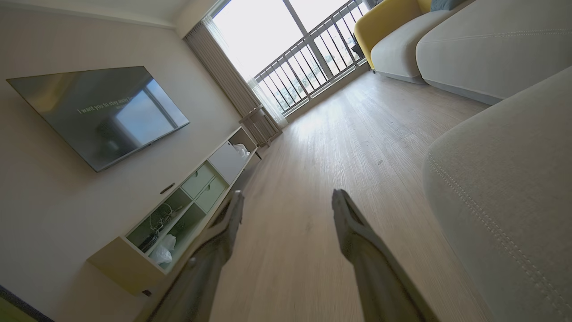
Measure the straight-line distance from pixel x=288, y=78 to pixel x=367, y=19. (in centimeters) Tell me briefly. The estimated distance from pixel x=367, y=19 to pixel x=288, y=78 is 159 centimeters.
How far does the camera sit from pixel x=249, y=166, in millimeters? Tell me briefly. The z-distance from the camera to pixel x=249, y=166 is 3096 millimeters.
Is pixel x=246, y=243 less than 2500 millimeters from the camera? yes
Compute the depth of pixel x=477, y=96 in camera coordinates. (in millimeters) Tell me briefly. The distance between the lens and pixel x=477, y=96 is 944 millimeters.
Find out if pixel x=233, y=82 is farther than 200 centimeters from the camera yes
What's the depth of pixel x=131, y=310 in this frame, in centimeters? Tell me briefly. From the viewpoint of this photo, pixel x=131, y=310 is 126 centimeters away.
